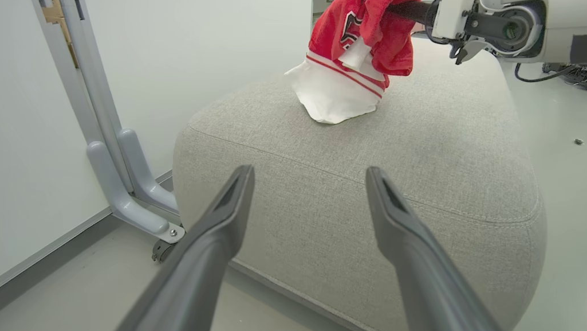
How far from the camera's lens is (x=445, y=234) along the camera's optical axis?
11.69 inches

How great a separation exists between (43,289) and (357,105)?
70.1 cm

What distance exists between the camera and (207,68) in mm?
805

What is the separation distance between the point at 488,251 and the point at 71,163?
0.705 metres

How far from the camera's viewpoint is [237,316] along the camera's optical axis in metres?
0.525

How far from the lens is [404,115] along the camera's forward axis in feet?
1.357

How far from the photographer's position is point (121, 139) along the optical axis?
623 mm

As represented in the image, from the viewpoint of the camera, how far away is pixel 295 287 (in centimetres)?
43.9

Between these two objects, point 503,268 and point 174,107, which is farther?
point 174,107

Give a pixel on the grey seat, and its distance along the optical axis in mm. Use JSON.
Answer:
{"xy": [461, 249], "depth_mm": 292}

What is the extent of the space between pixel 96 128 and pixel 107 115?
35 millimetres

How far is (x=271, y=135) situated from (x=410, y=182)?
0.197 meters

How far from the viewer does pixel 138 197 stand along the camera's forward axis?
0.693 metres

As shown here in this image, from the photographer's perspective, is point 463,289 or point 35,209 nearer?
point 463,289

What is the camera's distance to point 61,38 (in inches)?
19.13

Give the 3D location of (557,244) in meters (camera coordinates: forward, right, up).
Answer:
(0.684, 0.684, -0.206)

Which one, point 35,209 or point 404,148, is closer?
point 404,148

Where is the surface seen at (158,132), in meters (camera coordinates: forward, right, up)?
(0.719, -0.341, 0.084)
